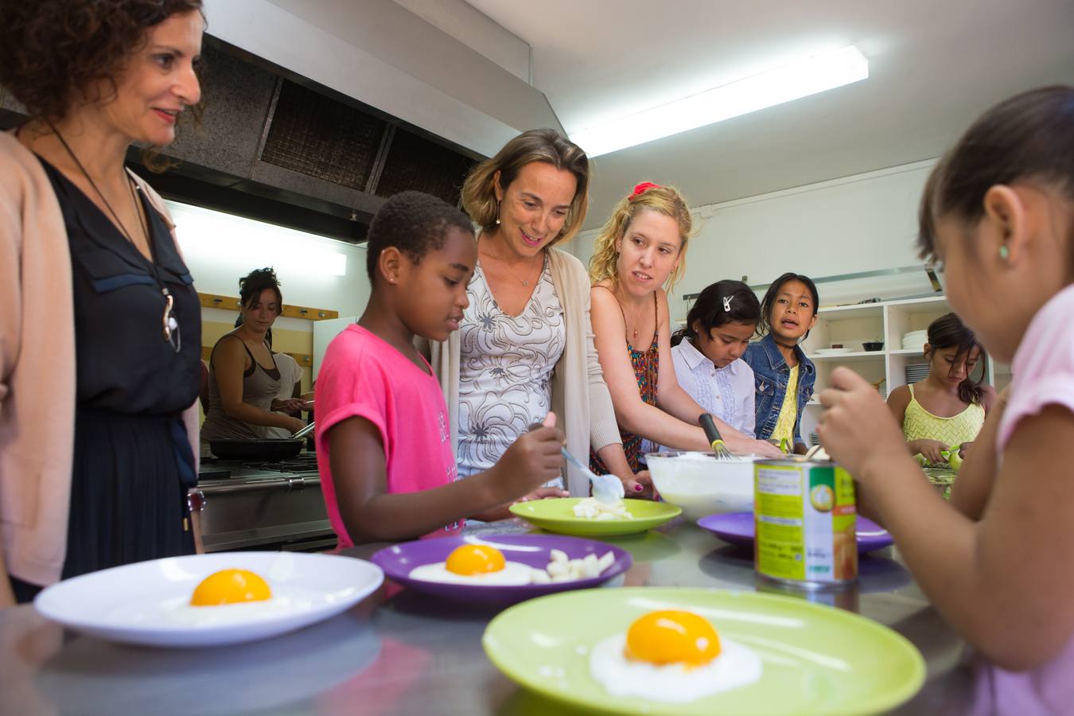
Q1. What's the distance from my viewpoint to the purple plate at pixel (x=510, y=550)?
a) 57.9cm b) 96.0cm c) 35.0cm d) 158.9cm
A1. b

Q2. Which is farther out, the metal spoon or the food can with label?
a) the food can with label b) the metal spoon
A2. b

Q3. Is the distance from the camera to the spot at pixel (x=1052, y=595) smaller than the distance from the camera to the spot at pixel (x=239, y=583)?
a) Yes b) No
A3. a

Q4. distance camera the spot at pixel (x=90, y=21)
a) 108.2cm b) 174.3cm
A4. a

